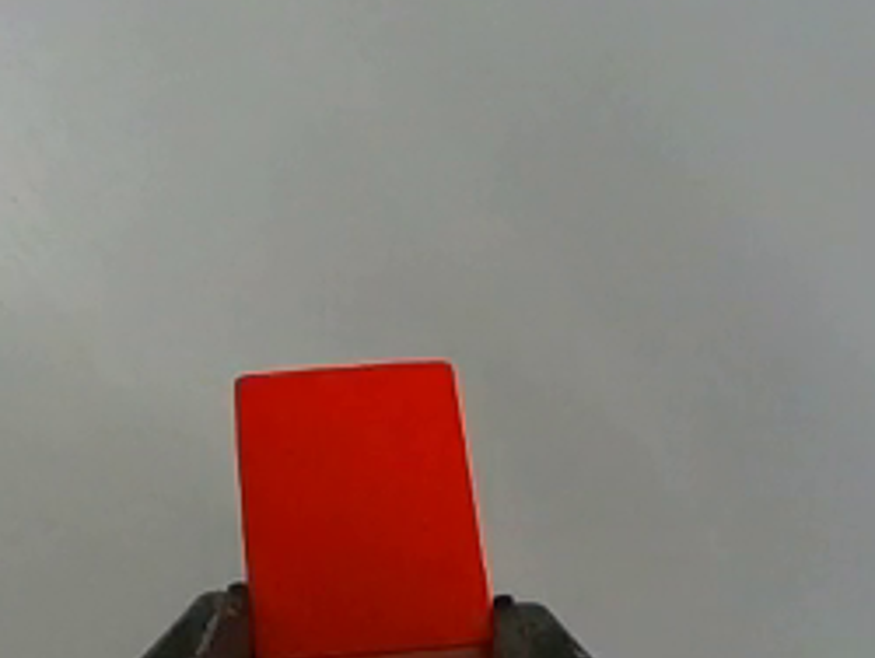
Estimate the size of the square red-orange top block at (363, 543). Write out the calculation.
True size ≈ 3.2 cm
Edges: (347, 369), (374, 651)
Size in the image = √((374 − 347)² + (651 − 369)²) = 283 px
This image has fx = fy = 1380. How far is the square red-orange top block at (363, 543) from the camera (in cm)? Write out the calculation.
Depth = focal length × true size ÷ size in the image = 1380 × 3.2 ÷ 283 = 15.6 cm
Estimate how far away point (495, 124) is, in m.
0.333
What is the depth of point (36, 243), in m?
0.306
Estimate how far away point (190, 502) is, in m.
0.320
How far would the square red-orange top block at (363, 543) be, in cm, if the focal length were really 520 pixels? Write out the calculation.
Depth = focal length × true size ÷ size in the image = 520 × 3.2 ÷ 283 = 5.9 cm
